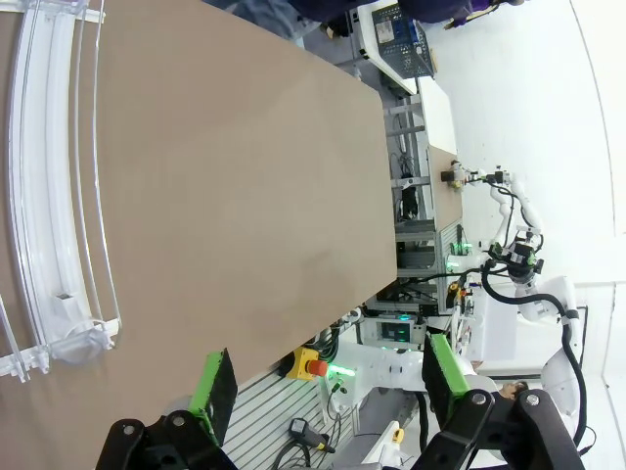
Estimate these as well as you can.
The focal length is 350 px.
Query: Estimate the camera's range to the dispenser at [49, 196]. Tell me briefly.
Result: It's 0.273 m away.
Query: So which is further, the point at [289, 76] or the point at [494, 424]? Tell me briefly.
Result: The point at [289, 76] is deeper.
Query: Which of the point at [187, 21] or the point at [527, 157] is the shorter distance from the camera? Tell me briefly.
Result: That would be the point at [187, 21].
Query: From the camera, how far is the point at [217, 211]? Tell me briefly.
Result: I'd say 0.481 m.
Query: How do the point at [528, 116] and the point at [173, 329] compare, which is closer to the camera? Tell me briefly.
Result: The point at [173, 329] is closest.
